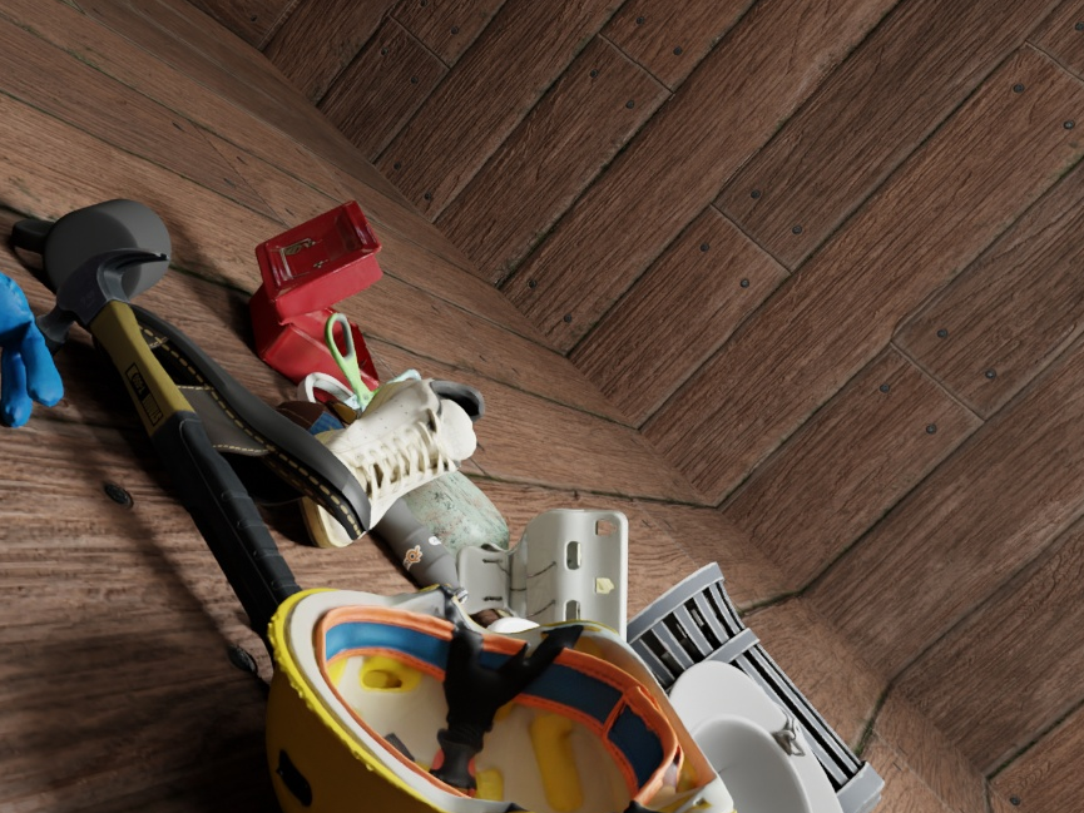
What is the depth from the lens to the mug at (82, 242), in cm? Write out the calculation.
Opposite edges: (16, 246), (158, 214)
Physical size across the view ≈ 11.5 cm
Apparent size = √((158 - 16)² + (246 - 214)²) = 146 px
Focal length ≈ 1150 px
Depth = focal length · physical size / apparent size = 1150 · 11.5 / 146 = 90.6 cm
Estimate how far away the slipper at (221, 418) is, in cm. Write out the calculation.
Opposite edges: (99, 312), (370, 526)
Physical size across the view ≈ 23.7 cm
Apparent size = √((370 - 99)² + (526 - 312)²) = 345 px
Depth = focal length · physical size / apparent size = 1150 · 23.7 / 345 = 79.0 cm
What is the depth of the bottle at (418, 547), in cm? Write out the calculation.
Opposite edges: (387, 510), (464, 596)
Physical size across the view ≈ 9.6 cm
Apparent size = √((464 - 387)² + (596 - 510)²) = 115 px
Depth = focal length · physical size / apparent size = 1150 · 9.6 / 115 = 96.0 cm
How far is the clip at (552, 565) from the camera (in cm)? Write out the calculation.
Opposite edges: (458, 571), (628, 571)
Physical size across the view ≈ 14.3 cm
Apparent size = 628 - 458 = 170 px
Depth = focal length · physical size / apparent size = 1150 · 14.3 / 170 = 96.7 cm
